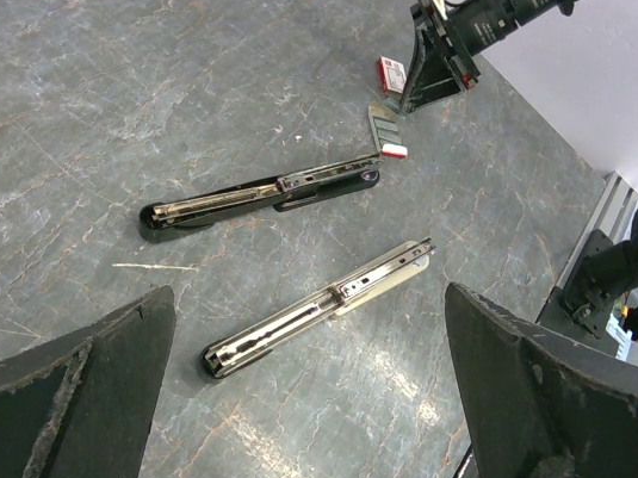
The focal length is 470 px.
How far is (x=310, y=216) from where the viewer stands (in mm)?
489

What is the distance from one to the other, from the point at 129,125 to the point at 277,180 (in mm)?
150

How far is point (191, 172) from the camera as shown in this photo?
45.0 centimetres

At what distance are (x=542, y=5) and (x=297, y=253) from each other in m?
0.353

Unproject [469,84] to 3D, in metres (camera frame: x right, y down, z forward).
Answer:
(0.171, -0.176, 0.530)

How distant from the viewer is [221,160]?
473 mm

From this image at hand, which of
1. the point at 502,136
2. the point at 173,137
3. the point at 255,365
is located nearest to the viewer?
the point at 255,365

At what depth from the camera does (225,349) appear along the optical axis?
355 millimetres

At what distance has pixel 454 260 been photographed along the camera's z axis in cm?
55.6

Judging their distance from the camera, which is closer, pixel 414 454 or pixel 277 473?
pixel 277 473

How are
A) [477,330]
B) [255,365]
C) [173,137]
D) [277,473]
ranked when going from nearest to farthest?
[477,330], [277,473], [255,365], [173,137]

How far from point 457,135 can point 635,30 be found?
346 millimetres

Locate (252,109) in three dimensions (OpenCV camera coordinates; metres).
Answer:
(-0.076, -0.147, 0.526)

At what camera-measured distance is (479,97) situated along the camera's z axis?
30.45 inches

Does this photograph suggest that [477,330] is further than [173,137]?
No

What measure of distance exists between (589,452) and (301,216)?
1.380 feet

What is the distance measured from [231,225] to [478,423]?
350 millimetres

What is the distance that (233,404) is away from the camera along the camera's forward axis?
14.39 inches

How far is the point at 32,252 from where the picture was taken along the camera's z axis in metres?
0.353

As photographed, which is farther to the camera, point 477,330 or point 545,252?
point 545,252

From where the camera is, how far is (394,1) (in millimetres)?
796

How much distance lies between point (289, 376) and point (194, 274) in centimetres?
11.8

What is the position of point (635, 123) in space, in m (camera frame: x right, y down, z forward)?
(0.543, -0.199, 0.799)
